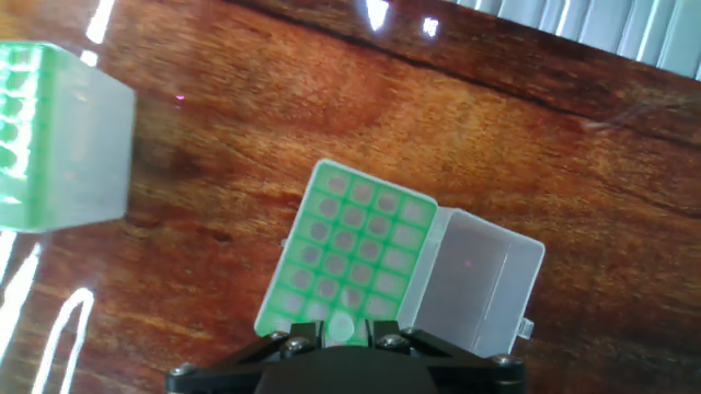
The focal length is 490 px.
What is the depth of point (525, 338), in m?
0.458
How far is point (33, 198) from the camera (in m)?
0.321
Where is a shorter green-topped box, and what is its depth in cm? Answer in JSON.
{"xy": [67, 105], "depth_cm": 34.5}
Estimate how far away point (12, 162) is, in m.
0.316
